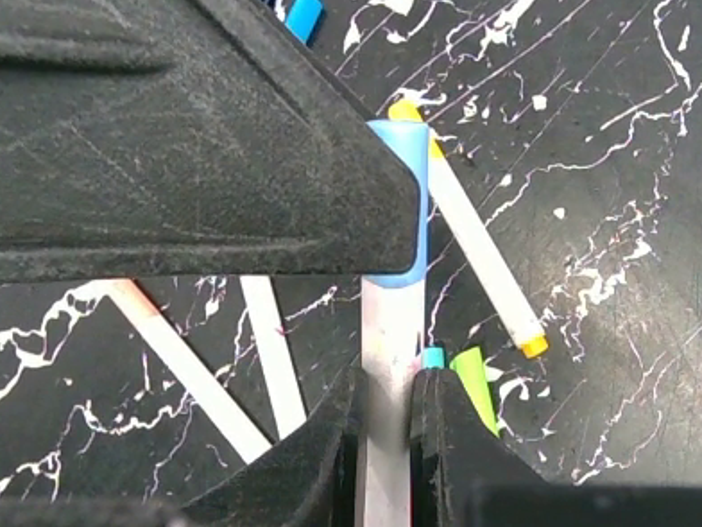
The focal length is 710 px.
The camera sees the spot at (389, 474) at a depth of 14.0 cm.
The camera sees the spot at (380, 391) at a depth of 13.8 cm.
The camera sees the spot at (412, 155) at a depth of 12.7 cm.
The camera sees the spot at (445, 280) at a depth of 30.2 cm.
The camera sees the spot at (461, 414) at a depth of 10.9 cm.
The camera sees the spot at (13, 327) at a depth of 36.3 cm.
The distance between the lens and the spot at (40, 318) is 35.9 cm.
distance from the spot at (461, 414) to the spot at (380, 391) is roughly 3.2 cm
